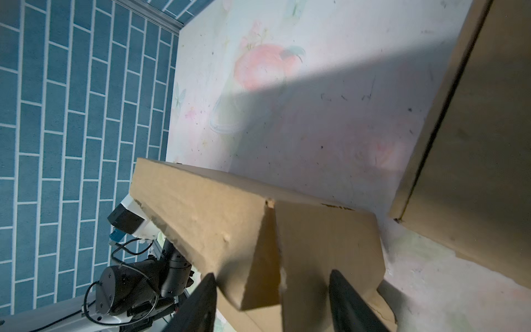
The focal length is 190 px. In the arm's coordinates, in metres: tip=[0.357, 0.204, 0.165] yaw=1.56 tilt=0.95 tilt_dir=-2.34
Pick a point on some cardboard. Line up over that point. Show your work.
Cardboard: at (259, 233)
Where the gripper would land: (268, 281)
Gap right in the image ≈ 0.009 m (as if seen from straight overhead; perspective puts the point's pixel left of the landing spot)
Gap up in the image ≈ 0.024 m
Image right, in the arm's axes = (cos(yaw), sin(yaw)) = (cos(1.56), sin(1.56)) = (0.011, 1.000)
Image up, in the arm's axes = (-sin(yaw), cos(yaw)) = (-1.000, 0.011)
Move = gap right * image right + gap up * image up = 0.009 * (0.011, 1.000) + 0.024 * (-1.000, 0.011) = (-0.024, 0.009) m
Target = tip + move = (0.357, 0.204) + (-0.024, 0.009) = (0.333, 0.213) m
Length of the move = sqrt((-0.024)^2 + 0.009^2) = 0.026 m
Already lined up (within 0.02 m)? 0.026 >= 0.02, so no
